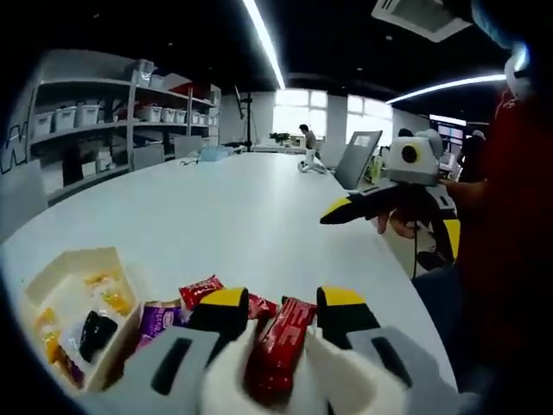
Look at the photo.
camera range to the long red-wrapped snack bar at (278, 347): 0.3 ft
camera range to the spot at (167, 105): 8.8 ft
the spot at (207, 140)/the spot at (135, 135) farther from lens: The spot at (207, 140)
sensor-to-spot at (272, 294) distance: 0.6 ft
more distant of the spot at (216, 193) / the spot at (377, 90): The spot at (377, 90)
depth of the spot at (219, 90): 13.7 ft
